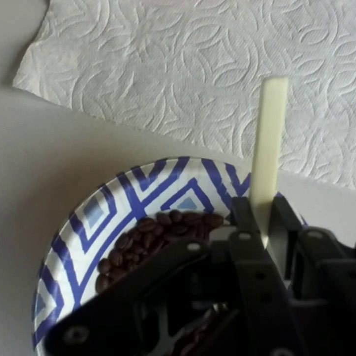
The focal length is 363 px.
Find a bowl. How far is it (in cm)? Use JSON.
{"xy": [114, 212], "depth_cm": 19.8}
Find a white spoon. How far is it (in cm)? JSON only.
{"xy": [270, 134], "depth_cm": 15.3}
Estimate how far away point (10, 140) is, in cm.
21.5
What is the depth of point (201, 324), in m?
0.122
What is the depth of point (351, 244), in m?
0.235
